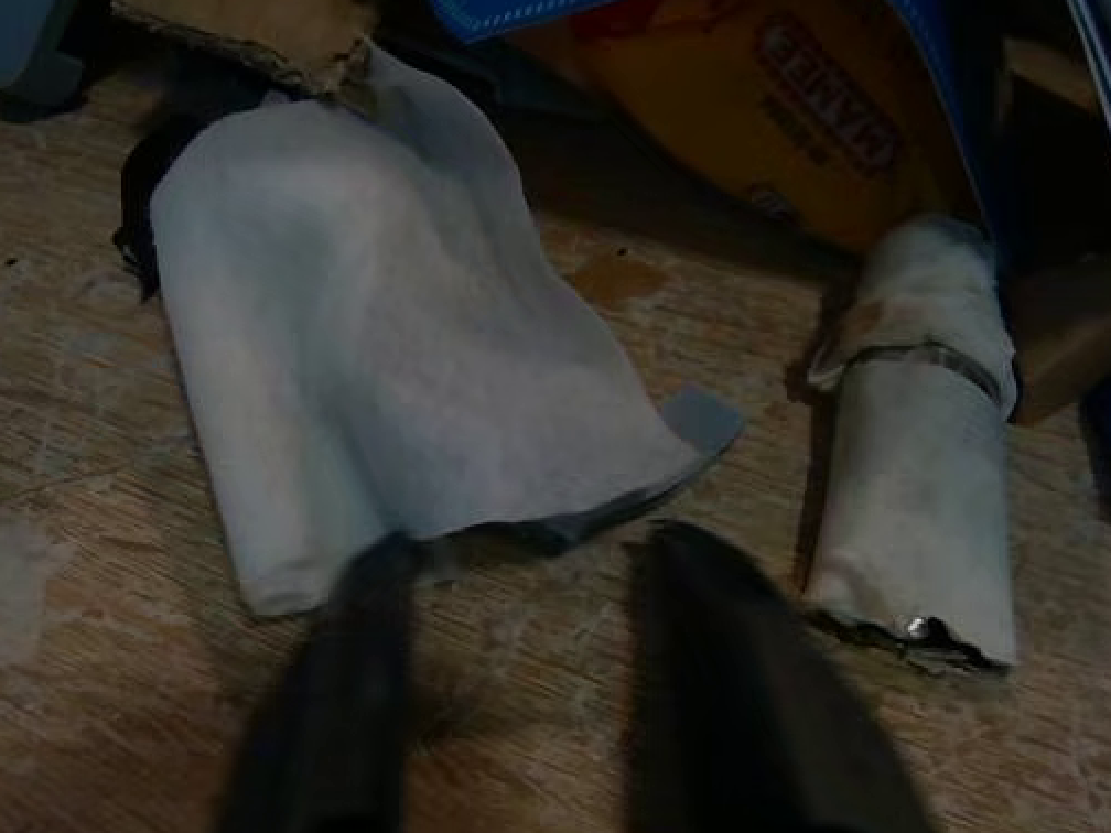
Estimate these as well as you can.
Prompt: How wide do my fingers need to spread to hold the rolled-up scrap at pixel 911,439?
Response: 0.025 metres

